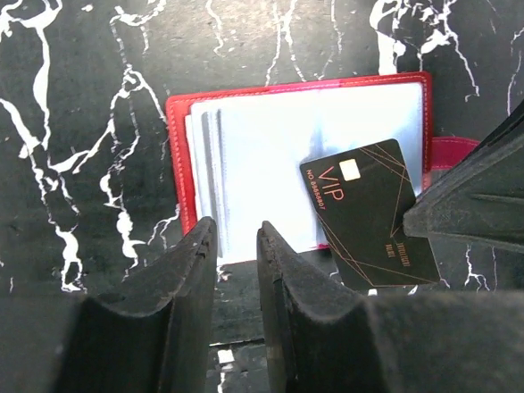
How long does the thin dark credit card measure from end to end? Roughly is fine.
About 8 cm

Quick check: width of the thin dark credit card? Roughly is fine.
About 4 cm

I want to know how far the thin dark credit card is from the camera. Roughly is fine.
About 21 cm

